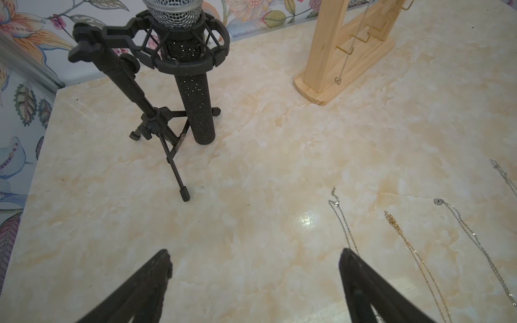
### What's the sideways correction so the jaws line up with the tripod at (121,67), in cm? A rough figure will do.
It comes to 14 cm left.

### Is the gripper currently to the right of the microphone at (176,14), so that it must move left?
yes

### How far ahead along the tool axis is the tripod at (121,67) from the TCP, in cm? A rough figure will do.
15 cm along the approach axis.

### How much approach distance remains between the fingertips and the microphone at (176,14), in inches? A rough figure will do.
Roughly 5 in ahead of the tips.

